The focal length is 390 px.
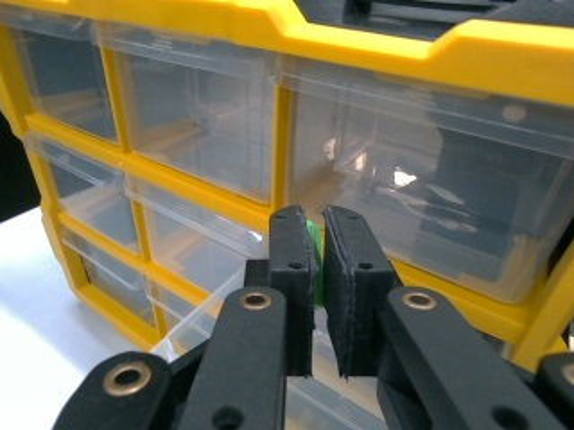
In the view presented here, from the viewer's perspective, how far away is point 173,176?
0.765 ft

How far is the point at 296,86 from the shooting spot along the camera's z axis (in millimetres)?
153

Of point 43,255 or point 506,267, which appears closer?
point 506,267

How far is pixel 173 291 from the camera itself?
293mm

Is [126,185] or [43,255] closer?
[126,185]

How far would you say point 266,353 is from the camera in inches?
2.37

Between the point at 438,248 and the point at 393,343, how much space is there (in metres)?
0.103

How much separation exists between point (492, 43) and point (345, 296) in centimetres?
8.1

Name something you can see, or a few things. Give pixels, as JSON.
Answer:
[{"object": "open drawer", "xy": [196, 326]}]

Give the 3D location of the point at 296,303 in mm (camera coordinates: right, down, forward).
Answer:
(2, 19, 84)

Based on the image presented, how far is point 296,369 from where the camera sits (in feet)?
0.283

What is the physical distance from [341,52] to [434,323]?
0.098 m

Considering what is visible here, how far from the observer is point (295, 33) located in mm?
140

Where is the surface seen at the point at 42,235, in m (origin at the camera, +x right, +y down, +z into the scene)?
(-0.330, 0.028, 0.516)

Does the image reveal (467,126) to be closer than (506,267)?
Yes

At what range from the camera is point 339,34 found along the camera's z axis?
0.134 m

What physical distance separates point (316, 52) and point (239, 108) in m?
0.062

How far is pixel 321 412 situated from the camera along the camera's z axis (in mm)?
254
